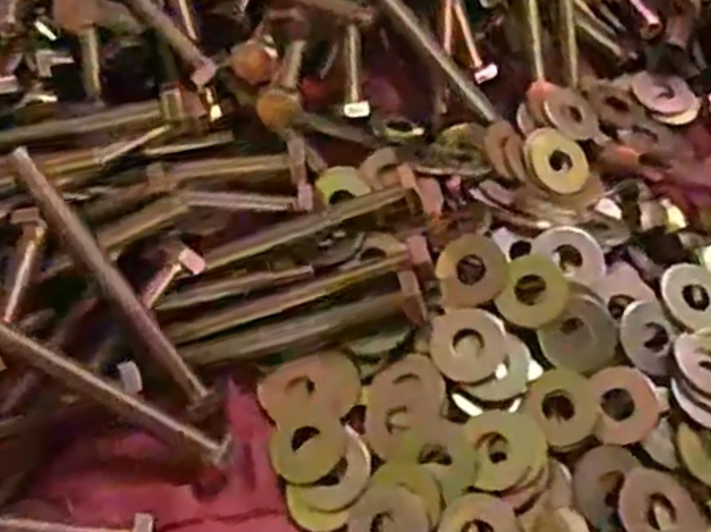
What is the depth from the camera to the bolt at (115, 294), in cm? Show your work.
Edge pixels: (10, 152), (211, 412)
Physical span parallel to the image plane ≈ 10.6 cm
Span in the image = √((211 − 10)² + (412 − 152)²) = 329 px
Focal length ≈ 900 px
Depth = focal length × physical span ÷ span in the image = 900 × 10.6 ÷ 329 = 29.0 cm
